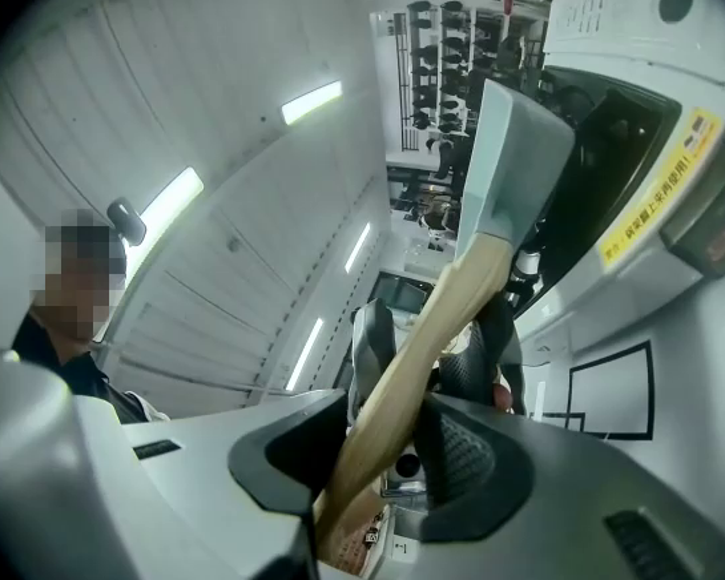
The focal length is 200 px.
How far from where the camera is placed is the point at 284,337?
125.11 inches

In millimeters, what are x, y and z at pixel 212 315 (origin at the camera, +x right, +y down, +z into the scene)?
(-1677, 278, 2002)

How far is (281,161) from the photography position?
227.7 cm

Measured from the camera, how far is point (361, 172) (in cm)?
405.2

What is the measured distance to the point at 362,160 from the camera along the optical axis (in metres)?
3.88

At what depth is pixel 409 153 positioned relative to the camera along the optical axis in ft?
13.62

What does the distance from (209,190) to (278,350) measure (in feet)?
7.90

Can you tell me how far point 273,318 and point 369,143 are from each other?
3906mm

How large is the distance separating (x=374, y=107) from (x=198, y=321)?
470.5 centimetres

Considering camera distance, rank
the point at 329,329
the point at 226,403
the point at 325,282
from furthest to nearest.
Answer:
1. the point at 329,329
2. the point at 325,282
3. the point at 226,403

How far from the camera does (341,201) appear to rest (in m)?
3.88

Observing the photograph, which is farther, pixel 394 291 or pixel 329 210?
pixel 394 291

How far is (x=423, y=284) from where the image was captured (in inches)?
189.98

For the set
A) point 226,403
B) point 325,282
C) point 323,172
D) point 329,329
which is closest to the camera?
point 226,403

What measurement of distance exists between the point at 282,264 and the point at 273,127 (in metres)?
1.81

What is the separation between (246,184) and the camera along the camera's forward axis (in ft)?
6.49

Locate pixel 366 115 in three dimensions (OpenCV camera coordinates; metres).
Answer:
(-0.004, -3.446, 3.276)

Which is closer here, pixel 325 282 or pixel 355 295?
pixel 325 282

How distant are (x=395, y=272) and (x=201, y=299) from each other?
412.8 cm

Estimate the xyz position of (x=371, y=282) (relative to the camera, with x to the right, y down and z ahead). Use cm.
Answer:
(23.7, -19.0, 519.2)

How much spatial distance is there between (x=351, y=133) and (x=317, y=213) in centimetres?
167.1

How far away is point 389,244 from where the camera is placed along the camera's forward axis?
5078mm
